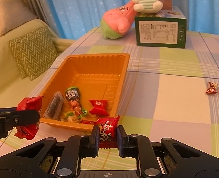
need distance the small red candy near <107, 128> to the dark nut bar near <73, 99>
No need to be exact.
27 cm
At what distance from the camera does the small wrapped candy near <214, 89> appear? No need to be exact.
34 cm
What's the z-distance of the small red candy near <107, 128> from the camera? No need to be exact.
14 cm
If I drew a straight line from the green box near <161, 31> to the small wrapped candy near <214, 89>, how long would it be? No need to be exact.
30 cm
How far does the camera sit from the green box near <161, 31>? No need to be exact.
52 cm
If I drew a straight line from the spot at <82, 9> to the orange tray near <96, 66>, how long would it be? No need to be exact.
88 cm
